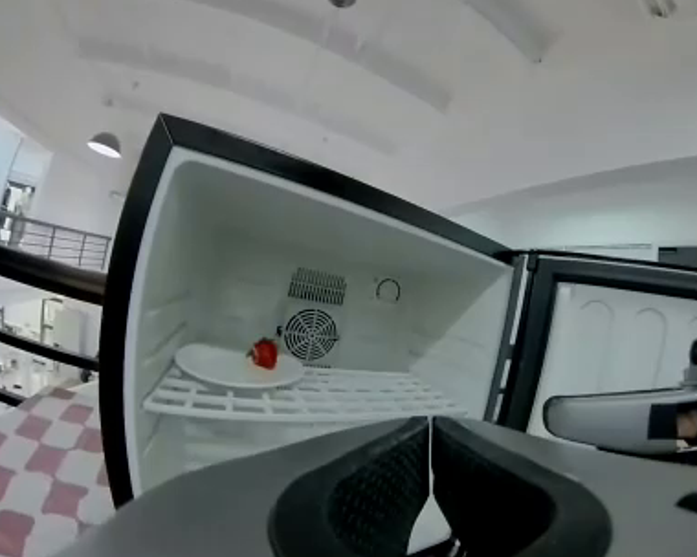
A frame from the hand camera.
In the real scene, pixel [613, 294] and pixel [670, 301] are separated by 2.4 in, point to point.
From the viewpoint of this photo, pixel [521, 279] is 11.5 in away.
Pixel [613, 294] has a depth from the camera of 8.0 in.
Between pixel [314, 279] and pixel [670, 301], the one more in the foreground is pixel [670, 301].
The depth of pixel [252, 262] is 15.6 in.
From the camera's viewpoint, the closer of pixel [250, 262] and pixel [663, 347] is pixel [663, 347].
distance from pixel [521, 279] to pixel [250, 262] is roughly 14.2 in
